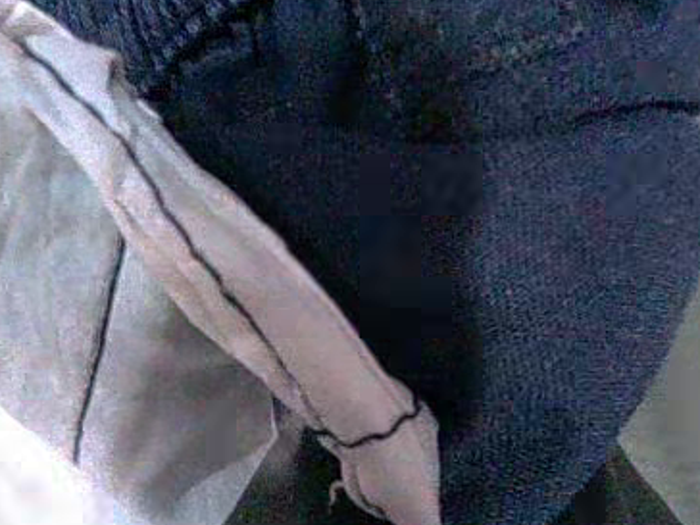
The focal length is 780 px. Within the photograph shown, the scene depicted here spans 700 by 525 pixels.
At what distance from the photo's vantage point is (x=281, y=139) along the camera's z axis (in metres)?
0.078

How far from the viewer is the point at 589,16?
7.0cm

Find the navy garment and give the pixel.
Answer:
(514,133)

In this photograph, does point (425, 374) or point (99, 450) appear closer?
point (425, 374)

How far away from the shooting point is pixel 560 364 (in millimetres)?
67

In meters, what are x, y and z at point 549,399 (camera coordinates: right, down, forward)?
(0.017, 0.012, 0.066)

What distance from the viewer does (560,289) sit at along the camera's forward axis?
0.068m

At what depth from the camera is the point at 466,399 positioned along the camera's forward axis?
0.216 ft

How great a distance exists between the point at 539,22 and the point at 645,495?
4.3cm

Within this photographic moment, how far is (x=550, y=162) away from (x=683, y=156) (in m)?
0.013

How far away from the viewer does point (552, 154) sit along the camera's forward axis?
0.229ft

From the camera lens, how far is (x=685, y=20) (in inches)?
2.75

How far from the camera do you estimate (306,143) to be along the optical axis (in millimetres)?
77

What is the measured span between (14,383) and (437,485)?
6.2cm

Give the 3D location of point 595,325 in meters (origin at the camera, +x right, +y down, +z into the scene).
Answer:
(0.021, 0.006, 0.068)
